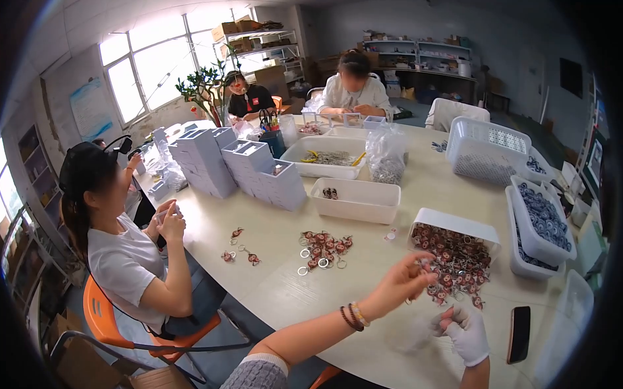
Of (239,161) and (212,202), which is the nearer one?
(239,161)

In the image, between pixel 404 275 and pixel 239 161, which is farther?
pixel 239 161

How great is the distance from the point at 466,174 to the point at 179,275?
1.014 m

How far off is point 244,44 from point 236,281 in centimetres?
351.4

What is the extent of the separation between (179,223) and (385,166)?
2.313 ft

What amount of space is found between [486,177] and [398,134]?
409 millimetres

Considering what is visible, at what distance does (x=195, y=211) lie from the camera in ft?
2.466

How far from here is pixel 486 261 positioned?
347mm

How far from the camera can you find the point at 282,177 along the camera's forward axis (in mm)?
591

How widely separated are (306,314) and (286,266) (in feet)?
0.473

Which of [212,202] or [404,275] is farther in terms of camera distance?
[212,202]

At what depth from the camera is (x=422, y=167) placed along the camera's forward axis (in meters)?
0.696

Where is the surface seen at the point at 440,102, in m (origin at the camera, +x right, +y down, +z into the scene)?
(0.894, -0.625, 1.085)

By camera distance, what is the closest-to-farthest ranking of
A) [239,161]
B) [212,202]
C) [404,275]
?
[404,275]
[239,161]
[212,202]

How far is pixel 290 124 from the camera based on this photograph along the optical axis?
866 mm

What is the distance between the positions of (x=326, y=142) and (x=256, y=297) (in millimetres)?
684

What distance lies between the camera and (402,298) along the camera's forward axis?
258mm

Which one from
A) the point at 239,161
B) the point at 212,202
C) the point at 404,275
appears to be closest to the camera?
the point at 404,275

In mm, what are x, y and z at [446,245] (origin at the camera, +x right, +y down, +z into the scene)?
(345, 131, 422)

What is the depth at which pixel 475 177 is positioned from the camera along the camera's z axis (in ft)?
2.014

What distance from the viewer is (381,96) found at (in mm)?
1148

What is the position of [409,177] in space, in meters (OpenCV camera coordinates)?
(0.351, -0.060, 0.665)

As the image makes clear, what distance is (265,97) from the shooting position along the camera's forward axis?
5.640 feet
